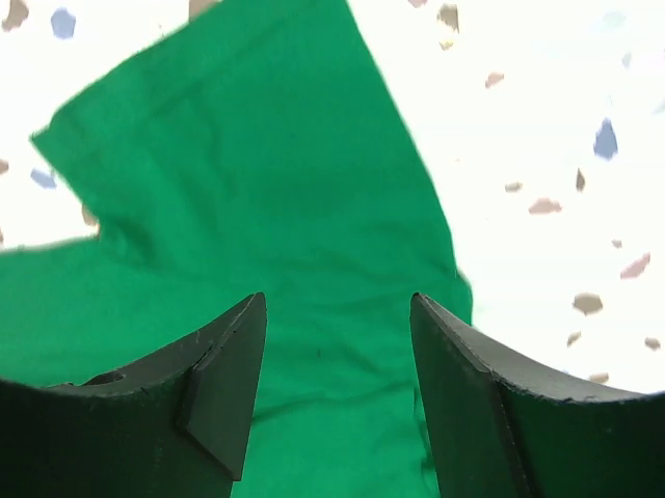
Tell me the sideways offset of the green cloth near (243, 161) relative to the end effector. Roughly 0.051 metres to the left for the green cloth near (243, 161).
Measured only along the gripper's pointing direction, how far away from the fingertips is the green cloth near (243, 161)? 0.096 metres in the pointing direction.
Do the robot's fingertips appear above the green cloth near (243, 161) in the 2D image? No.
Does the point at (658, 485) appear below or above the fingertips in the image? In the image, the point at (658, 485) is below the fingertips.
